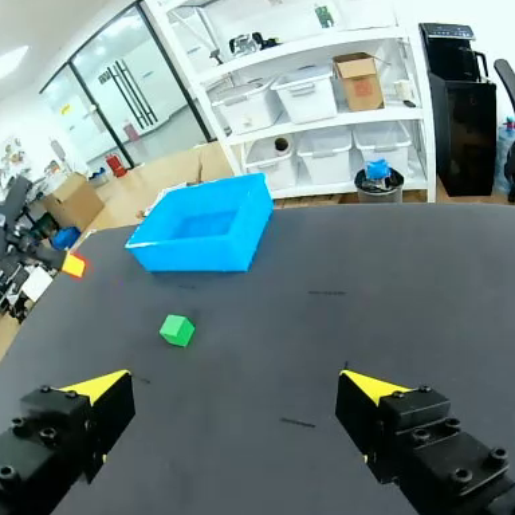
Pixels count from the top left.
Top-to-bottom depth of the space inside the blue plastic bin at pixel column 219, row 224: 69 millimeters
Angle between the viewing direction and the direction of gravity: 50°
